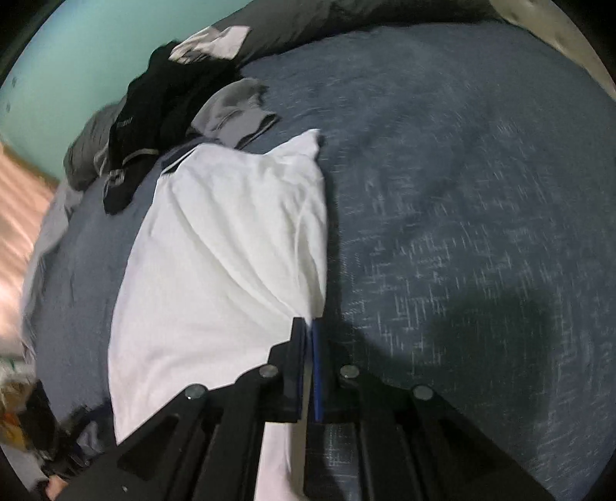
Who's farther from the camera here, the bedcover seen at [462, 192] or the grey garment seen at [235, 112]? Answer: The grey garment
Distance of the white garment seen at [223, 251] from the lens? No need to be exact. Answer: Around 16 centimeters
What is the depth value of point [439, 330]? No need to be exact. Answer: Around 12 centimeters
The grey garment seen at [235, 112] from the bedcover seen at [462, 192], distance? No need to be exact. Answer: Around 32 centimeters
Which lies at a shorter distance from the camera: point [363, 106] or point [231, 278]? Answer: Point [231, 278]
